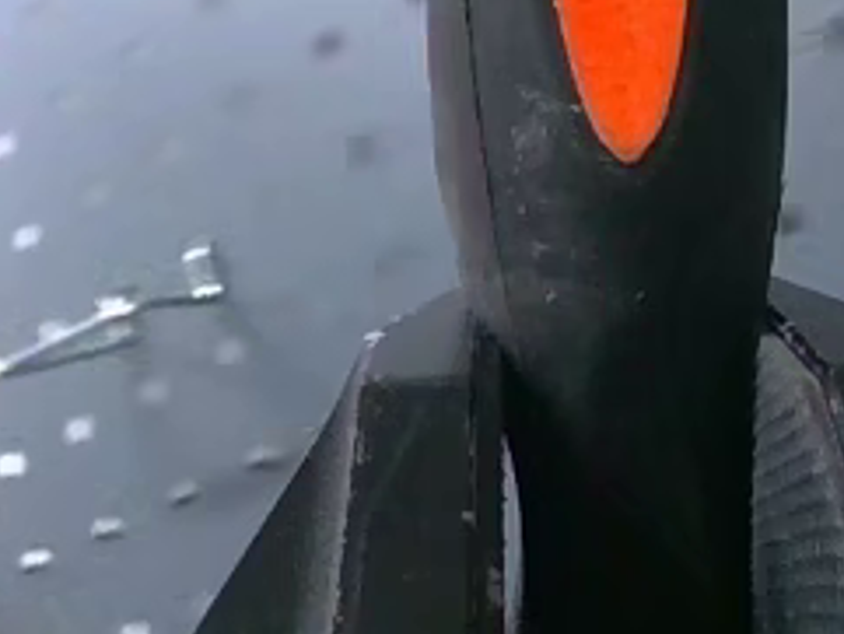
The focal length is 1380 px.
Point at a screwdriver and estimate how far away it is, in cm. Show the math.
Pixel: (607, 29)
Edge pixels: (460, 246), (771, 229)
Span in pixels = √((771 - 460)² + (246 - 229)²) = 311 px
Physical span ≈ 2.0 cm
Depth = focal length × physical span / span in pixels = 1380 × 2.0 / 311 = 8.9 cm
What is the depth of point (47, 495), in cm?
33.3
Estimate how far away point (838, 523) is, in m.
0.070
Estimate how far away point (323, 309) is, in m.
0.297
